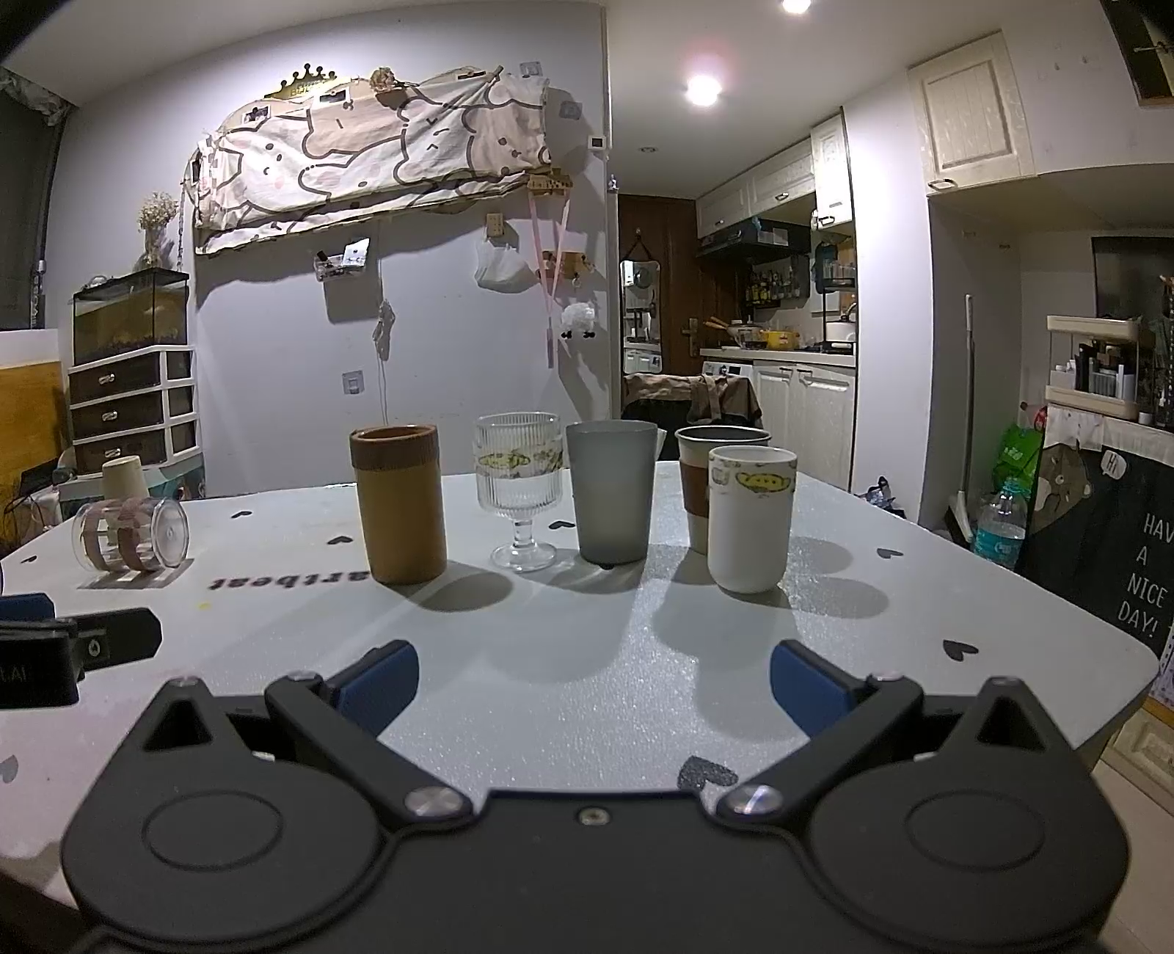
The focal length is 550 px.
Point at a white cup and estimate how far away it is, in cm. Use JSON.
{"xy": [752, 481], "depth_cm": 35.5}
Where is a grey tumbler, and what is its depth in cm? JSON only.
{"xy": [613, 455], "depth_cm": 42.2}
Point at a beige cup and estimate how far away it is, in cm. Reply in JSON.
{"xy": [695, 442], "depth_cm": 43.3}
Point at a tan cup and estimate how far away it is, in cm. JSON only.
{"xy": [397, 461], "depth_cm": 38.8}
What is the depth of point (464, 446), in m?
1.343
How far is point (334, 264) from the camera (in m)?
1.115
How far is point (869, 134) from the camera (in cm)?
146.9
